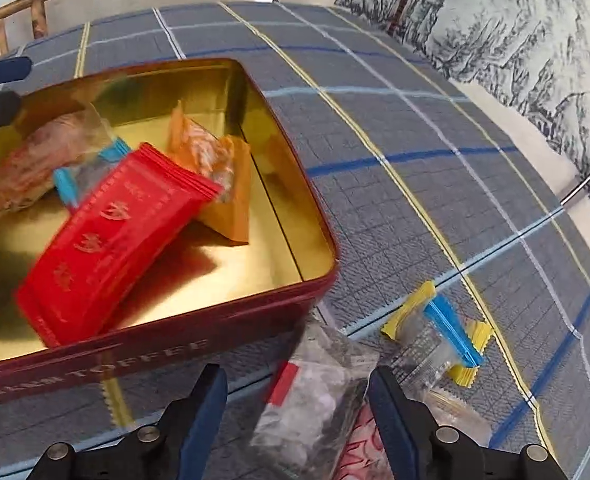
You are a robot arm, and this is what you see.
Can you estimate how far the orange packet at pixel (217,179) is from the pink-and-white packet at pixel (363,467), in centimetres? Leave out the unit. 14.5
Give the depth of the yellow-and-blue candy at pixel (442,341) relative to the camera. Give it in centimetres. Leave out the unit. 13.4
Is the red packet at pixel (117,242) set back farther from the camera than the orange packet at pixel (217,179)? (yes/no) No
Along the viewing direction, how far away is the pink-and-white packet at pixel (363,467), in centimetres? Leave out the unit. 9.4
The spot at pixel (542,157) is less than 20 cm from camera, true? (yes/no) No
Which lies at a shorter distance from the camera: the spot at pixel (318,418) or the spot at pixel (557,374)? spot at pixel (318,418)
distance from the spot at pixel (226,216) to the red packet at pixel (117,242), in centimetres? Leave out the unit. 5.7
